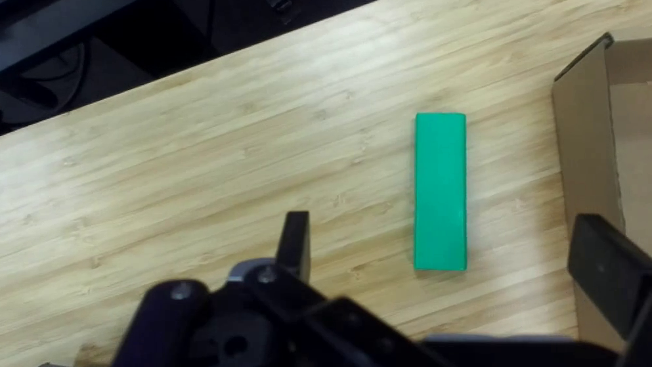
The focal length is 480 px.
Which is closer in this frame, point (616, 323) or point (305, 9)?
point (616, 323)

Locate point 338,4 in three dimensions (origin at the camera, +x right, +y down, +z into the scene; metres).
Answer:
(0.030, -0.426, 1.138)

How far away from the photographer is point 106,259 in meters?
0.314

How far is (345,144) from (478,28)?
0.366 feet

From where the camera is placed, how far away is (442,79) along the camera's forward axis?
0.297 metres

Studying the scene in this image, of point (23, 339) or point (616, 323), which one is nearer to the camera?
point (616, 323)

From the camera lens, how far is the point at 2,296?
322mm

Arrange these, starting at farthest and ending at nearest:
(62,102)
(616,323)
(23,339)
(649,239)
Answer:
(62,102) → (23,339) → (649,239) → (616,323)

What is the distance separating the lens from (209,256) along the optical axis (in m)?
0.306

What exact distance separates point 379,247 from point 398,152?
59 mm

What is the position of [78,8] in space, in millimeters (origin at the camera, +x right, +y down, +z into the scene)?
(-194, -138, 388)

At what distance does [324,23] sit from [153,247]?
17.9 cm

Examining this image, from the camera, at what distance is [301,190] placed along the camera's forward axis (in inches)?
11.88

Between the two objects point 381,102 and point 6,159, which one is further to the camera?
point 6,159

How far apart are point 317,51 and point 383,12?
49 millimetres

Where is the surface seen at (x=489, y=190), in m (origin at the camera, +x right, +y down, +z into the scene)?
(0.099, 0.004, 0.287)

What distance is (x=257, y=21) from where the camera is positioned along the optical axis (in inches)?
44.03

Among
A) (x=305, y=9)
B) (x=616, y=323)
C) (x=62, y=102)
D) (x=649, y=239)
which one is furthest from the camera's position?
(x=62, y=102)

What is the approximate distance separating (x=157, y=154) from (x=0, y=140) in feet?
0.360

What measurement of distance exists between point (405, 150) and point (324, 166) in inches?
2.02

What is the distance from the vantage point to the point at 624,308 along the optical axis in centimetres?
12.7

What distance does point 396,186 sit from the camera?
295 millimetres

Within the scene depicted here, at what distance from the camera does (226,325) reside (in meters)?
0.113
